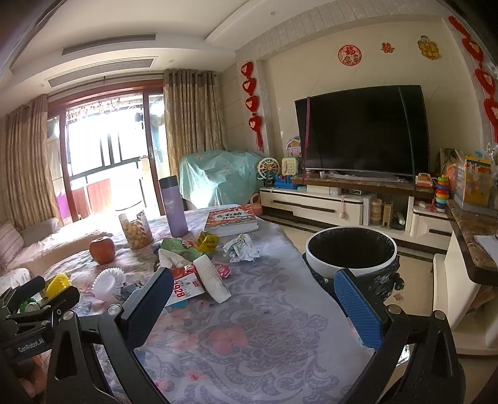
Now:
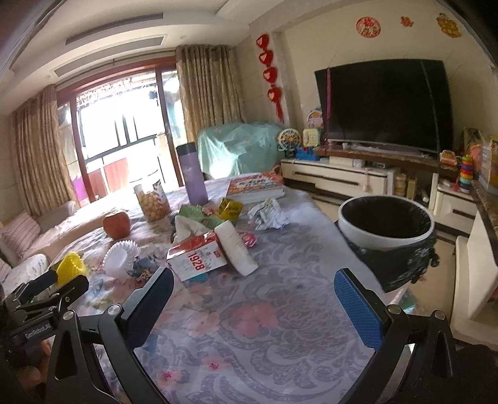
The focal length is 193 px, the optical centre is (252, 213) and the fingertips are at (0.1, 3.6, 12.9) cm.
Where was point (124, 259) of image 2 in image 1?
[112, 284]
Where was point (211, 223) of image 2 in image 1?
[190, 256]
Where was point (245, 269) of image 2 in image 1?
[220, 297]
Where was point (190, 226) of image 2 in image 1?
[171, 258]
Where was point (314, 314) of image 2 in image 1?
[279, 336]
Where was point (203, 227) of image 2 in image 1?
[183, 260]
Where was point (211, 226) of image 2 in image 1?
[190, 258]
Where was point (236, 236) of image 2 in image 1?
[212, 268]
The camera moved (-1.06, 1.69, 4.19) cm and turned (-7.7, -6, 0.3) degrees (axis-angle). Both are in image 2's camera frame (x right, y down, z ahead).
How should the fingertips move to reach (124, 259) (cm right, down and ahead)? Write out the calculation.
In image 1: (112, 284)
Lens distortion: too large to triangulate
Estimated depth ≈ 27.4 cm
Right of the camera ≈ -22.2 cm
Down from the camera ≈ 7.9 cm
Offset = (right, down, depth) − fingertips = (-22.2, 7.9, 27.4) − (0.1, 3.6, 12.9) = (-22.3, 4.3, 14.5) cm
Between the fingers? no
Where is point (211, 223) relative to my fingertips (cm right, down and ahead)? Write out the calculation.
In image 1: (190, 256)
Lens distortion: small
Without the rotation = (190, 256) rotated by (7.7, 6, -0.3) degrees = (213, 229)
Disparity in y = 229 − 223 = 6 px, too small to triangulate
Estimated depth ≈ 37.9 cm
Right of the camera ≈ -8.3 cm
Down from the camera ≈ 2.0 cm
Offset = (right, down, depth) − fingertips = (-8.3, 2.0, 37.9) − (0.1, 3.6, 12.9) = (-8.4, -1.6, 25.0) cm
Between the fingers? no
